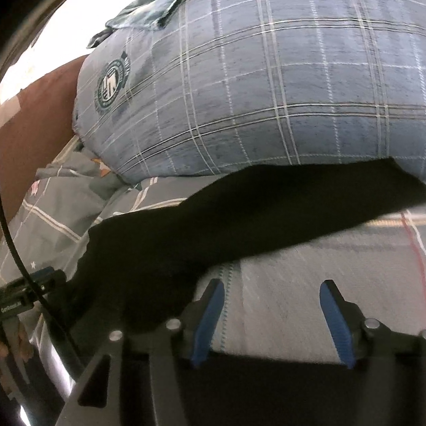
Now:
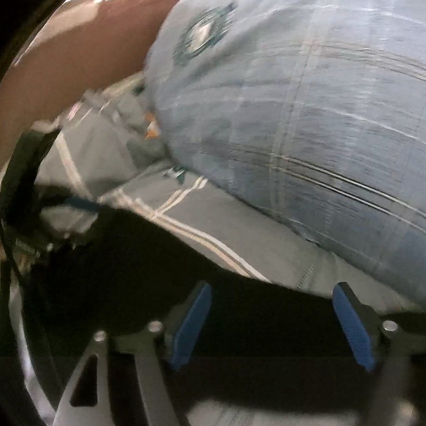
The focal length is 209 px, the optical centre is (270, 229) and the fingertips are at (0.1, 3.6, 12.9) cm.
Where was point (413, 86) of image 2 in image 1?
[250, 42]
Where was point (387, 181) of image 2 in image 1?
[261, 101]
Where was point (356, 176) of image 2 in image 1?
[243, 110]
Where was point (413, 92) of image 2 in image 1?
[252, 45]
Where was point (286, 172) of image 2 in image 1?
[202, 135]
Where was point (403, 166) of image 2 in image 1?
[267, 88]
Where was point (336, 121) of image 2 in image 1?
[216, 88]
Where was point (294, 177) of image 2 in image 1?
[208, 135]
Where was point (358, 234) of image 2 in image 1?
[267, 145]
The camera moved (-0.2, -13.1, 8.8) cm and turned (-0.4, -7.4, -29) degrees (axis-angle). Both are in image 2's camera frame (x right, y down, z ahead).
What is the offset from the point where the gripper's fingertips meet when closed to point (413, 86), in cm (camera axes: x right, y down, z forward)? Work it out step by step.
Match in image 1: (250, 42)
Lens distortion: too large to triangulate
Depth by eye ~ 14.5 cm
Right of the camera ~ 15.4 cm
Down from the camera ~ -15.5 cm
Offset = (right, down, depth) - fingertips = (15.4, -15.5, 14.5) - (0.1, 3.6, 12.9) = (15.3, -19.1, 1.6) cm
Between the fingers? no
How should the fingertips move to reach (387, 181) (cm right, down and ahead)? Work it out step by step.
Match in image 1: (261, 101)
Lens distortion: too large to triangulate
Depth by eye ~ 20.3 cm
Right of the camera ~ 13.0 cm
Down from the camera ~ -5.3 cm
Offset = (right, down, depth) - fingertips = (13.0, -5.3, 20.3) - (0.1, 3.6, 12.9) = (12.9, -8.9, 7.4) cm
Between the fingers? no
